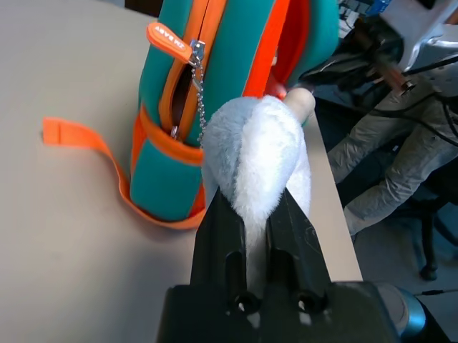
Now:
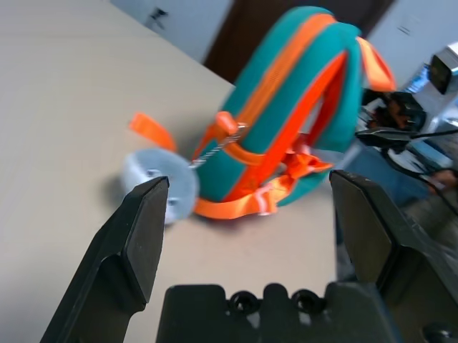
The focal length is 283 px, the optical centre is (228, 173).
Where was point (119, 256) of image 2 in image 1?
on the gripper
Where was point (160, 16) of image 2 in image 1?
out of view
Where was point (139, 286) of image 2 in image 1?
on the gripper
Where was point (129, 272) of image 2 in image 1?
on the gripper
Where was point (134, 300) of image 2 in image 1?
on the gripper
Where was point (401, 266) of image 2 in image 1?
on the gripper
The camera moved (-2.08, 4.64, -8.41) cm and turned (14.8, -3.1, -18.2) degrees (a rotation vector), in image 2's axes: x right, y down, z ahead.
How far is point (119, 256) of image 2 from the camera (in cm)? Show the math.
Match in image 1: it moves with the camera, so can't triangulate
Depth ≈ 8.2 cm
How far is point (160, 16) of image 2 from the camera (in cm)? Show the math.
Match in image 1: out of view, so can't triangulate
Depth ≈ 233.1 cm
